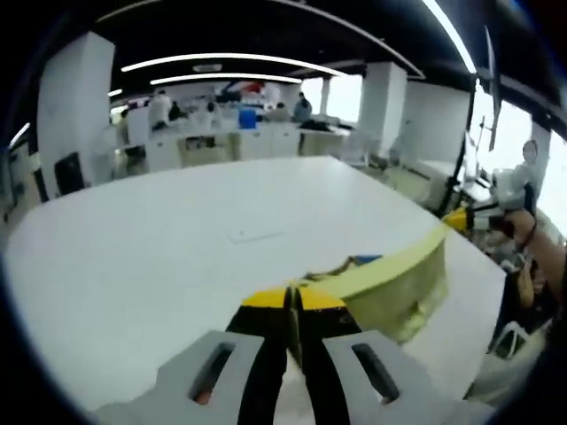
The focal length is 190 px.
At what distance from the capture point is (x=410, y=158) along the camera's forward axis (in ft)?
12.858

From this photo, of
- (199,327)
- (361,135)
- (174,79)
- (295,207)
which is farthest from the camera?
(174,79)

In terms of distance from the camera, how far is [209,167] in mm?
821

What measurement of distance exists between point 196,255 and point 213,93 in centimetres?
666.4

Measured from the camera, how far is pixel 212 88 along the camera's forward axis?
502.1cm

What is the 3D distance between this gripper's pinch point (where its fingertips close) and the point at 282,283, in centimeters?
21.7

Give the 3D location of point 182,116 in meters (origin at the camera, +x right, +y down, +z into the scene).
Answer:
(-2.756, -2.323, 3.793)

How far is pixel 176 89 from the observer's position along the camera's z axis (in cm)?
451.5

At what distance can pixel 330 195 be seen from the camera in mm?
667

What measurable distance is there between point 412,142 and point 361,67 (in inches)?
101.24

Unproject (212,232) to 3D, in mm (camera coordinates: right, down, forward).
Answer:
(-190, 59, 427)

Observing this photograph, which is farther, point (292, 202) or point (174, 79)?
point (174, 79)

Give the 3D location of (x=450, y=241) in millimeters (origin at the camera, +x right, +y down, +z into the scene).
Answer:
(540, 112, 460)

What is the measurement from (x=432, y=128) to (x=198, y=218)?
490.3 cm

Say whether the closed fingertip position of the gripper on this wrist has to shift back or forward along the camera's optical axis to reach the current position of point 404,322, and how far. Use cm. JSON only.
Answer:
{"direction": "forward", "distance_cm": 9.0}

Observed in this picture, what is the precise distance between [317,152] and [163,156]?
252.2cm

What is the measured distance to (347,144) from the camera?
7.888 ft

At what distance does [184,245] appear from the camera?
37.4cm

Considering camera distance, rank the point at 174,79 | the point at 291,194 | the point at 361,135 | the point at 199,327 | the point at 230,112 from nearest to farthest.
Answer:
the point at 199,327, the point at 291,194, the point at 230,112, the point at 361,135, the point at 174,79

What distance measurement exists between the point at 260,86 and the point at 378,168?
491.0cm

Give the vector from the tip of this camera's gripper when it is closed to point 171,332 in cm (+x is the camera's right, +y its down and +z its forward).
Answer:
(-18.1, 14.1, 7.4)

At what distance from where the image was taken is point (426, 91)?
303.3cm

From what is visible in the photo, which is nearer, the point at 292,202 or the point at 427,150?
the point at 292,202

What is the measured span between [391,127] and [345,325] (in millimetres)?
4629

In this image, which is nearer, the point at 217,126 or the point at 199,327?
the point at 199,327

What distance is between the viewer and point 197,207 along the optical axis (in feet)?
1.690

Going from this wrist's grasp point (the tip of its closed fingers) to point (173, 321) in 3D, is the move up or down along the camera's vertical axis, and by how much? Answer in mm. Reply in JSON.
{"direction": "down", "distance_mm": 131}
